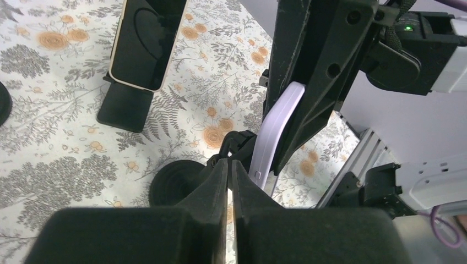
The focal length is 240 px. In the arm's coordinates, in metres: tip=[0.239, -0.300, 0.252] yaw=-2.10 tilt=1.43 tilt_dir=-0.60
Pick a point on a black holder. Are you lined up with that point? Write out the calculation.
Black holder: pixel (5, 98)
Spot straight below the gripper: (157, 226)
Offset right in the picture ≈ -0.225 m
Offset up in the picture ≈ 0.142 m
Picture right, in the arm's axes = (cos(yaw), sin(yaw)) = (cos(-2.10), sin(-2.10)) = (-0.505, -0.863)
Picture up, in the arm's axes = (-sin(yaw), cos(yaw)) = (0.863, -0.505)
Move = offset right · picture right + offset up · picture up = -0.225 · (-0.505, -0.863) + 0.142 · (0.863, -0.505) = (0.236, 0.122) m
Target = tip + move = (0.239, -0.300) + (0.236, 0.122) = (0.475, -0.178) m
Length of the move = √(0.236² + 0.122²) = 0.266 m
Lined up (within 0.02 m)? 0.266 ≥ 0.02, so no
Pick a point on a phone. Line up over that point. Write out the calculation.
Phone: pixel (146, 35)
Spot straight below the gripper: (157, 226)
Offset right in the picture ≈ -0.076 m
Offset up in the picture ≈ 0.219 m
Picture right, in the arm's axes = (cos(yaw), sin(yaw)) = (cos(-2.10), sin(-2.10)) = (-0.505, -0.863)
Picture up, in the arm's axes = (-sin(yaw), cos(yaw)) = (0.863, -0.505)
Move = offset right · picture right + offset up · picture up = -0.076 · (-0.505, -0.863) + 0.219 · (0.863, -0.505) = (0.227, -0.045) m
Target = tip + move = (0.239, -0.300) + (0.227, -0.045) = (0.466, -0.345) m
Length of the move = √(0.227² + (-0.045)²) = 0.231 m
Lined up before the move (within 0.02 m)? 0.231 ≥ 0.02, so no
